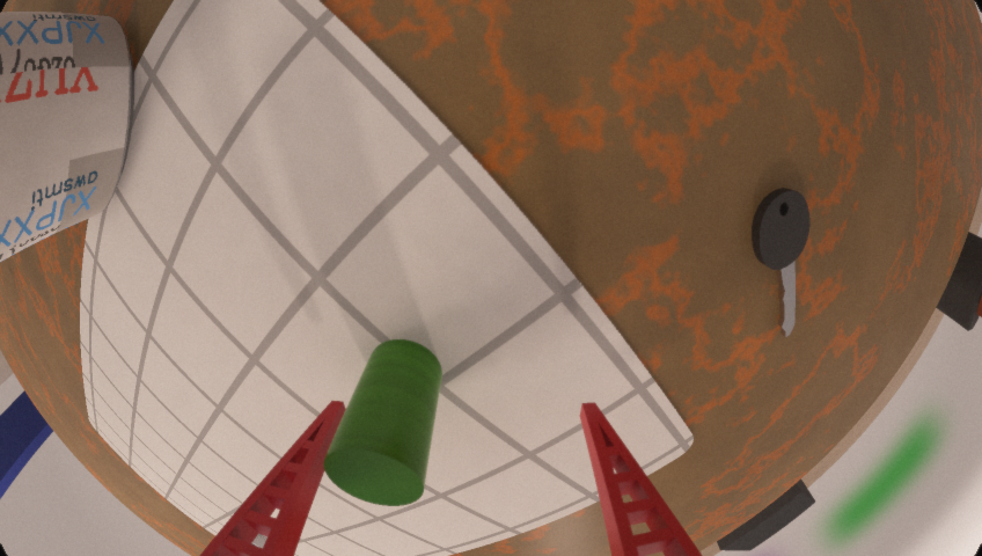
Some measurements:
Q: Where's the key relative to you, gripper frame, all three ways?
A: 9.2 cm right, 4.4 cm up and 1.0 cm forward
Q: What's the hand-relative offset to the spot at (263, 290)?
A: 5.5 cm left, 2.9 cm up and 1.1 cm forward
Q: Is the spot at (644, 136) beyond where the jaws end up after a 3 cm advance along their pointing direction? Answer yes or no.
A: no
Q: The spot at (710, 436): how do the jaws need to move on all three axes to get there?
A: 9.7 cm right, 3.8 cm down and 1.4 cm forward
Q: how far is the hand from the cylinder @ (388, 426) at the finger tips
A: ~2.6 cm
